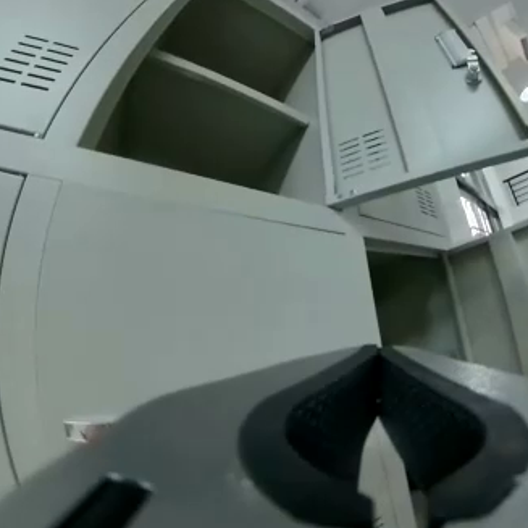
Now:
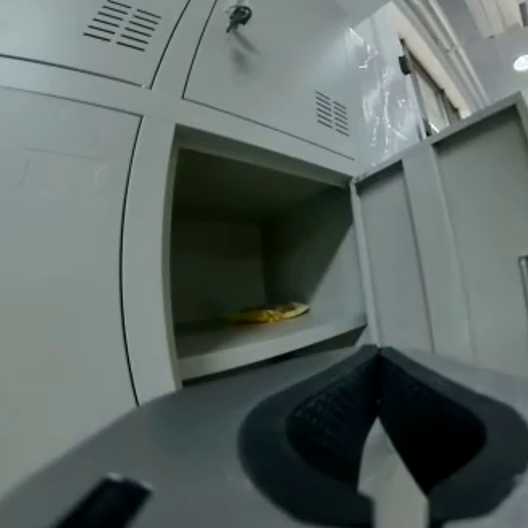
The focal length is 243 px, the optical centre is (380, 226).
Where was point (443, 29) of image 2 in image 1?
hidden
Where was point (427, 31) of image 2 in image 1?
hidden
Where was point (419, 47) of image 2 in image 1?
hidden
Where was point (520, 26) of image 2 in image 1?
[523, 60]
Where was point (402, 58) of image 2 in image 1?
hidden
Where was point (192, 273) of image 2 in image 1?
hidden
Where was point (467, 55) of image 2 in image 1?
hidden
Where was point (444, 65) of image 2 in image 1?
hidden
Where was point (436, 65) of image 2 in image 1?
hidden
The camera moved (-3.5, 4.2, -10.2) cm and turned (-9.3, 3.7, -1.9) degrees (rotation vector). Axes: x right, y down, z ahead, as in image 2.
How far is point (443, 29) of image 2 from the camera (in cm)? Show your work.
Same point in image 1: hidden, so can't triangulate
Depth ≈ 341.7 cm
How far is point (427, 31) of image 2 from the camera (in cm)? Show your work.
Same point in image 1: hidden, so can't triangulate
Depth ≈ 333.6 cm
